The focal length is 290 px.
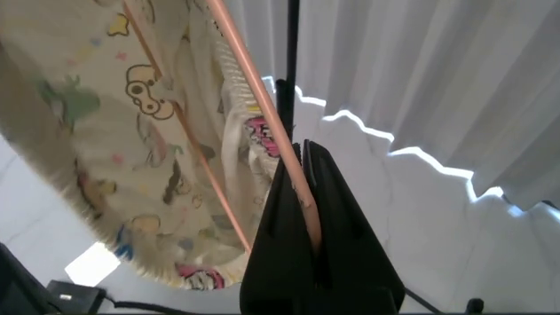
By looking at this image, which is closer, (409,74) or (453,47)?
(453,47)

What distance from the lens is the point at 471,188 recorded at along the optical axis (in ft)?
4.327

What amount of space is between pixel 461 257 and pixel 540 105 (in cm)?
62.3

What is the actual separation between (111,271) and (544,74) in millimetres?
1684

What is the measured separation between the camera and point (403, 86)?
1296 mm

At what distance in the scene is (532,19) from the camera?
84.7cm

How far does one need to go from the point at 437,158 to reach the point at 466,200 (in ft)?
0.792

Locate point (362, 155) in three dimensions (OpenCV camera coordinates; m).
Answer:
(0.415, -0.009, 1.446)

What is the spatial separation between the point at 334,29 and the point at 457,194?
940mm

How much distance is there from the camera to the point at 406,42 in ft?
3.771

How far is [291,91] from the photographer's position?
0.664m

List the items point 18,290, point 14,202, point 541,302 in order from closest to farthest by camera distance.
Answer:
point 18,290 → point 541,302 → point 14,202

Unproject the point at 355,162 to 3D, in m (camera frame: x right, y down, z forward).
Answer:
(0.374, 0.026, 1.424)

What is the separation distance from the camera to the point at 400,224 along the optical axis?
4.012 ft

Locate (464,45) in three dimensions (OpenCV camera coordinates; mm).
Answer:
(658, -399, 1016)

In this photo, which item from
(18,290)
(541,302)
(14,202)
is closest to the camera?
(18,290)

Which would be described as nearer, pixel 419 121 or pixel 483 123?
pixel 483 123

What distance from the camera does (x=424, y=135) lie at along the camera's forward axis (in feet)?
4.653

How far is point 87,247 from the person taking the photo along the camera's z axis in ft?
3.843

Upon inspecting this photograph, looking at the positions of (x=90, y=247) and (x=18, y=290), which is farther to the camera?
(x=90, y=247)

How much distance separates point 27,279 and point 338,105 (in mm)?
1469

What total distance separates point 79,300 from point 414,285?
123.8 centimetres

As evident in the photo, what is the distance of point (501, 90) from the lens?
3.379 ft
